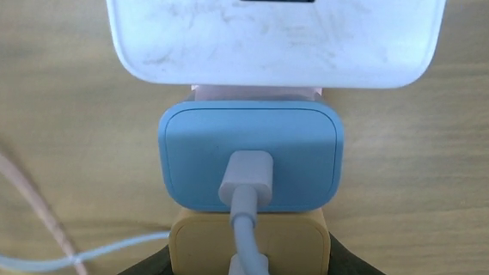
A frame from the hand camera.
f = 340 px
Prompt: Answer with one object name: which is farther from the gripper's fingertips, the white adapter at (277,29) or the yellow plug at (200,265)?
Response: white adapter

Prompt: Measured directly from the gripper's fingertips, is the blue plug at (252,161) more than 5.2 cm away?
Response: Yes

